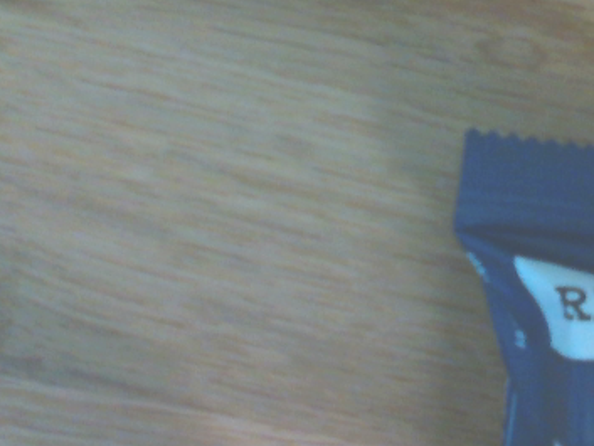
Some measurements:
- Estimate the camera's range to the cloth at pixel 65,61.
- I can't see the cloth here.
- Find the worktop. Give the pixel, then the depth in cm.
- 153,127, 14.2 centimeters
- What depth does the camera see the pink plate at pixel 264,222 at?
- I can't find the pink plate in this picture.
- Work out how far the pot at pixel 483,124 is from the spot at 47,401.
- This image doesn't seem to have a pot in it.
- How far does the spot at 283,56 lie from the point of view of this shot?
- 14.0 centimeters from the camera.
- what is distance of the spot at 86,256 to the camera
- 14.4 centimeters or so.
